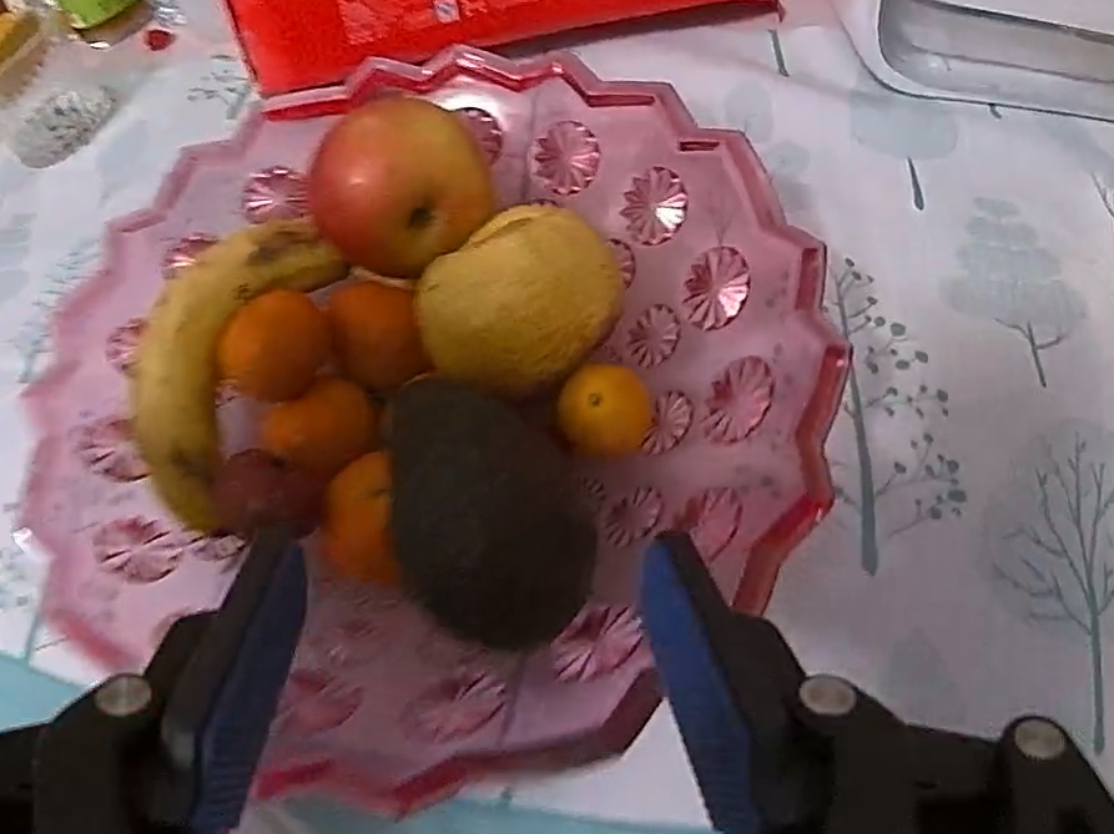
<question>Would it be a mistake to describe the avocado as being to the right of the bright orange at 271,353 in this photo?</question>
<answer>No</answer>
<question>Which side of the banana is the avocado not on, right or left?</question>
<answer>Left</answer>
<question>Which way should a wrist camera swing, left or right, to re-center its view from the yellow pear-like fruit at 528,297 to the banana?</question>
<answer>Left</answer>
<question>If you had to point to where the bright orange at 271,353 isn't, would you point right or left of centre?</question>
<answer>Right</answer>
